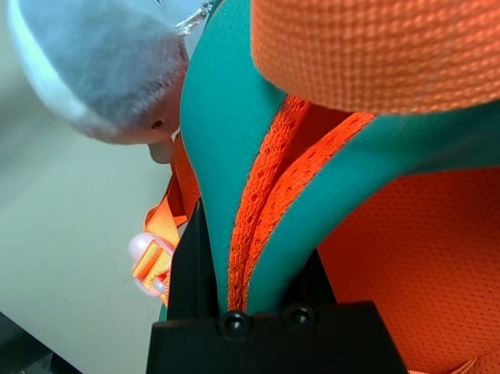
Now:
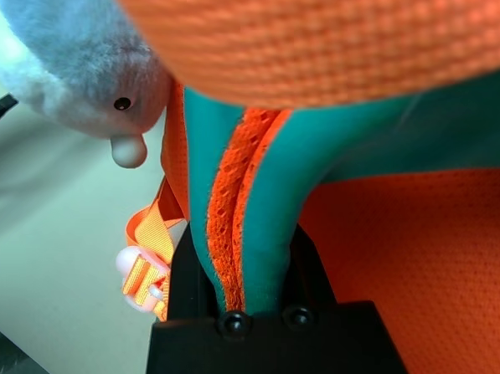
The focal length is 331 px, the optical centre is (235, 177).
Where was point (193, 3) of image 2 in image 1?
moved
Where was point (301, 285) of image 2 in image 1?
on the gripper
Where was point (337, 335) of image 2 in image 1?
on the gripper
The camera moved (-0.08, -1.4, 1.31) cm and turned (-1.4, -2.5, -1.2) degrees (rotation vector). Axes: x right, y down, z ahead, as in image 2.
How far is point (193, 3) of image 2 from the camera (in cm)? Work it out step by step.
In image 1: it moved, so can't triangulate
Depth ≈ 4.7 cm
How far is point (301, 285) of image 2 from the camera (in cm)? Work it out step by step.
In image 1: it moves with the camera, so can't triangulate
Depth ≈ 8.1 cm
